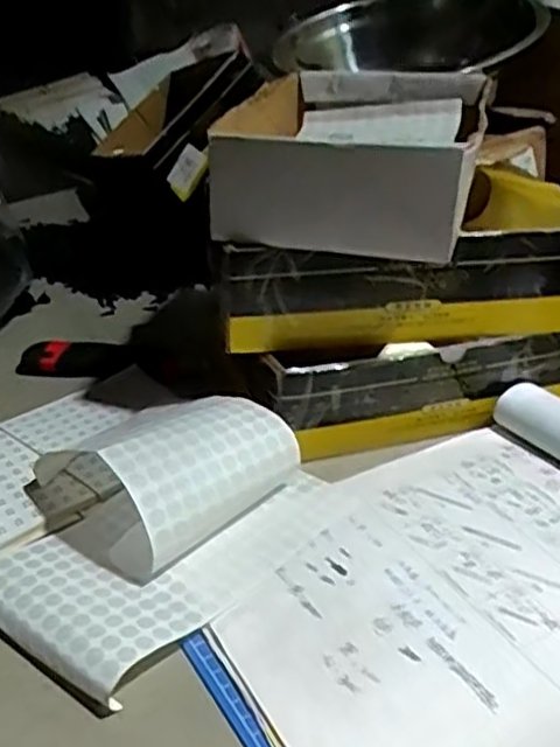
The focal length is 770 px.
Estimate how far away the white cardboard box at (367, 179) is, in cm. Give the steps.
Edges: (208, 164), (475, 164)
Actual size ≈ 19.3 cm
Apparent size = 475 − 208 = 267 px
Distance from the camera = focal length × actual size / apparent size = 770 × 19.3 / 267 = 55.7 cm
